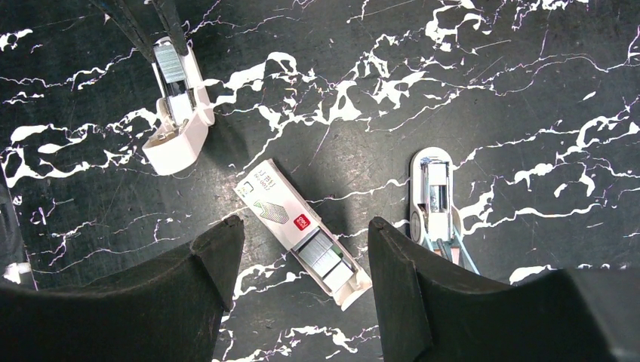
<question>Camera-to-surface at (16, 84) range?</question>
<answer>I'd say 9 in.</answer>
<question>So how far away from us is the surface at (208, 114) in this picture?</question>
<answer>The surface at (208, 114) sits about 8 in away.</answer>
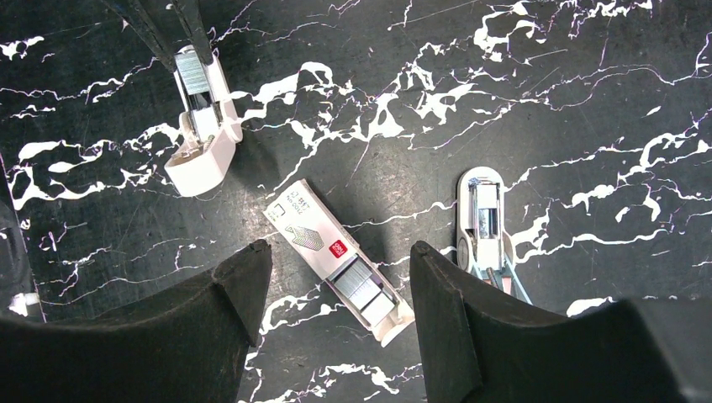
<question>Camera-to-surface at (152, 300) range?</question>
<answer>I'd say 3 in.</answer>
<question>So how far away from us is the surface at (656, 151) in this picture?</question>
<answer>The surface at (656, 151) sits about 9 in away.</answer>
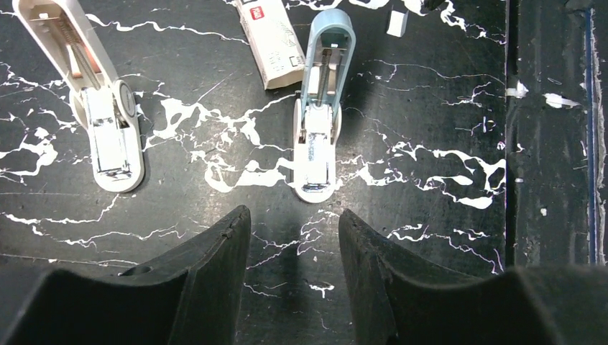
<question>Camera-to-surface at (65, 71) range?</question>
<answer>I'd say 6 in.</answer>
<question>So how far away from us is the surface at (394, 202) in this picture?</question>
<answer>The surface at (394, 202) sits about 9 in away.</answer>
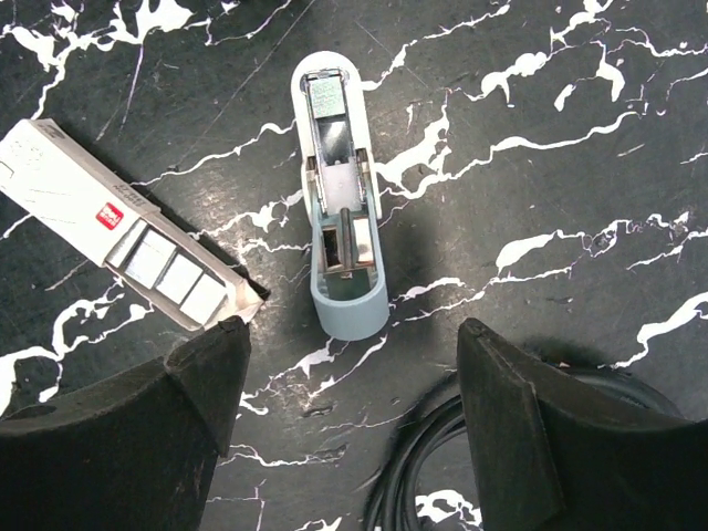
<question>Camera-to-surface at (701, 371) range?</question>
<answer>I'd say 8 in.</answer>
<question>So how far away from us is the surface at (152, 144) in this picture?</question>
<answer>The surface at (152, 144) sits about 8 in away.</answer>
